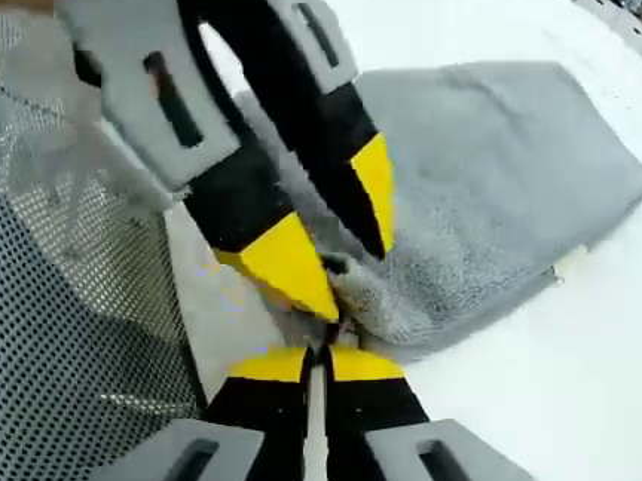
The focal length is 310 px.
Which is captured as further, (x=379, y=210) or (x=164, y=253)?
(x=164, y=253)

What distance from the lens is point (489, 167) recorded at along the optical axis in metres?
0.170

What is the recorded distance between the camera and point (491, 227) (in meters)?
0.151

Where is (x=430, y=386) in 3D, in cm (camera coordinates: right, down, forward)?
(5.1, 7.0, 13.1)

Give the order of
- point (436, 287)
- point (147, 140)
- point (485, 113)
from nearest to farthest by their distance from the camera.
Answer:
point (147, 140)
point (436, 287)
point (485, 113)

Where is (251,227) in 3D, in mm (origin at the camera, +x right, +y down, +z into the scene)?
(-19, -3, 84)

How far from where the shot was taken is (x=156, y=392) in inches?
4.81

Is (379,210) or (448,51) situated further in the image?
(448,51)

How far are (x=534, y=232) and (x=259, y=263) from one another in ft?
0.501

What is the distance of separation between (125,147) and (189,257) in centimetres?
10.5

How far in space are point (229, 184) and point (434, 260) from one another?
104mm

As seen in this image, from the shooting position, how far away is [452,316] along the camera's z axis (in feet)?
0.432

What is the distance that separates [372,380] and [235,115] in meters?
0.084

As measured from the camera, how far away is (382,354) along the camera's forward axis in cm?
13.3

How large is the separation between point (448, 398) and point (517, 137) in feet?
0.581

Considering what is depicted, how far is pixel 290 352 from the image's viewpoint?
104 mm

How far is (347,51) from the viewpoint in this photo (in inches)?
3.91

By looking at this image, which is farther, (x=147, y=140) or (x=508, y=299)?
(x=508, y=299)

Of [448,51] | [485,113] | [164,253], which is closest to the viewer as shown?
[164,253]

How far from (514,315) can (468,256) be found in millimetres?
46

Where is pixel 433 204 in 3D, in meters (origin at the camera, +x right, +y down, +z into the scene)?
(0.059, -0.018, 0.158)

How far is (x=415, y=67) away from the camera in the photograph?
0.224 meters

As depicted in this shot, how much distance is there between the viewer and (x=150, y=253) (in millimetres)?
158
